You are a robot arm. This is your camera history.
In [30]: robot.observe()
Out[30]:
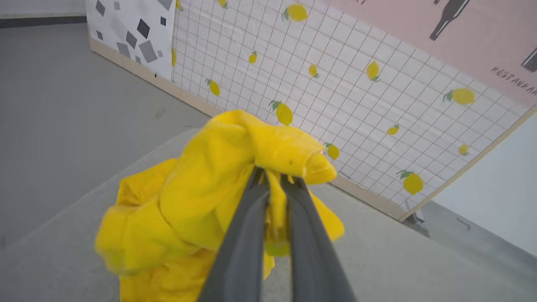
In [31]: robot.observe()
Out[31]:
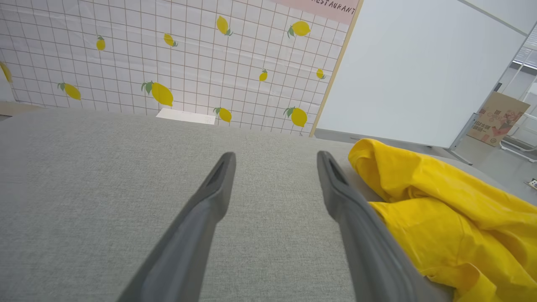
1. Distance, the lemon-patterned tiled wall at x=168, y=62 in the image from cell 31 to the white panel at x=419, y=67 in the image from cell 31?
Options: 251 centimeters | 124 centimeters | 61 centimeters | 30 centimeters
124 centimeters
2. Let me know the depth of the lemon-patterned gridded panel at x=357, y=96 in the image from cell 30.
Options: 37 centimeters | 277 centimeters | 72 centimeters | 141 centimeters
72 centimeters
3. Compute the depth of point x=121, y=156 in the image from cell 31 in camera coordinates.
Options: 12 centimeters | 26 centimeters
26 centimeters
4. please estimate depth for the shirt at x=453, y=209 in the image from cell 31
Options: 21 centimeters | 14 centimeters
21 centimeters
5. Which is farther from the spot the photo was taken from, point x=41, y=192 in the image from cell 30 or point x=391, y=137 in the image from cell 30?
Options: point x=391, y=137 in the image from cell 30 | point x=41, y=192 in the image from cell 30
point x=391, y=137 in the image from cell 30
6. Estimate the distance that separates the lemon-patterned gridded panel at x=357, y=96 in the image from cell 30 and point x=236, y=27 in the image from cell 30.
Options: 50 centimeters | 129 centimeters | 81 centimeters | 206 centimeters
50 centimeters
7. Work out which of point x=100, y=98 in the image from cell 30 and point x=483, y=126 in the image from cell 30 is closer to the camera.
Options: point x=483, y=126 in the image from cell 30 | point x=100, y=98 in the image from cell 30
point x=483, y=126 in the image from cell 30
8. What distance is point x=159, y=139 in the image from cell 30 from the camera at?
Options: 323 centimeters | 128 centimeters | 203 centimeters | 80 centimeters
80 centimeters
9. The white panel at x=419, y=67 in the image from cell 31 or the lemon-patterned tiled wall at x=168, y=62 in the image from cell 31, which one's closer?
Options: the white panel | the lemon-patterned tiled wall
the lemon-patterned tiled wall
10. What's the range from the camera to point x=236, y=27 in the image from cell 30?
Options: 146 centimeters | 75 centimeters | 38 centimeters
75 centimeters
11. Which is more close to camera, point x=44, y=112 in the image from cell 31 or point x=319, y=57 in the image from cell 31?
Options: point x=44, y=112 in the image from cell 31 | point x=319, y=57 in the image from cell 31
point x=44, y=112 in the image from cell 31
